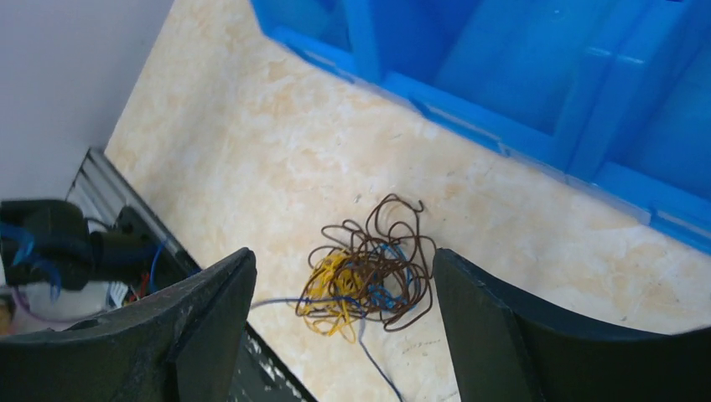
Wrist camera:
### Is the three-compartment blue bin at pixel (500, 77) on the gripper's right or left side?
Right

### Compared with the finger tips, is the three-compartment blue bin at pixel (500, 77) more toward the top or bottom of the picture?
Top

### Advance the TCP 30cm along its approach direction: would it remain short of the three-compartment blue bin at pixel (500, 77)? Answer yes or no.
No

